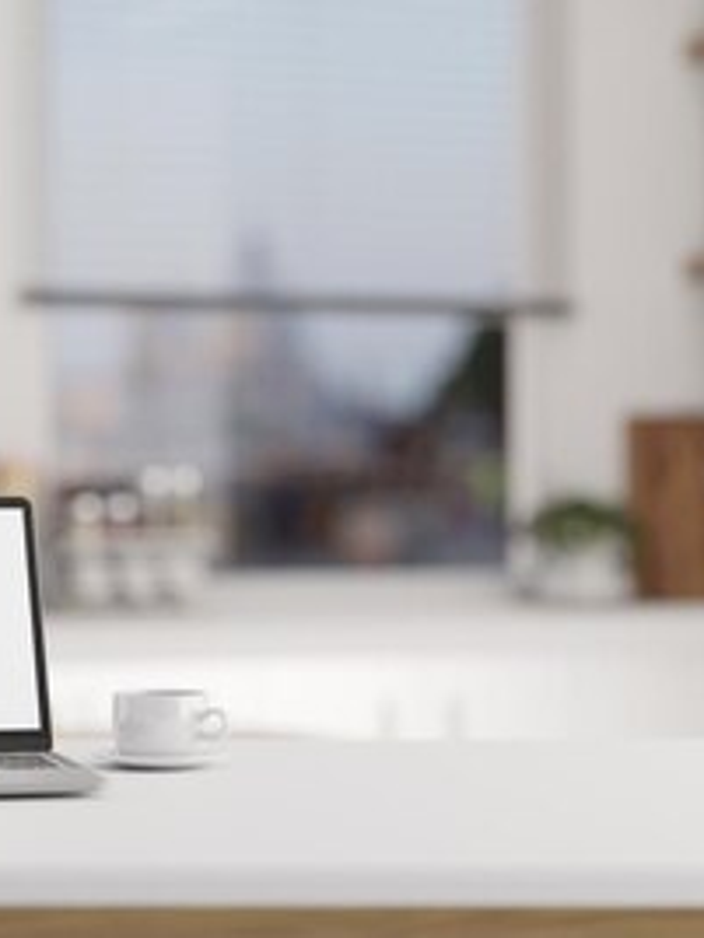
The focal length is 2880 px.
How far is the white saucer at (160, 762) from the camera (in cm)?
265.6
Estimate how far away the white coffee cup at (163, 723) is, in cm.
265.8
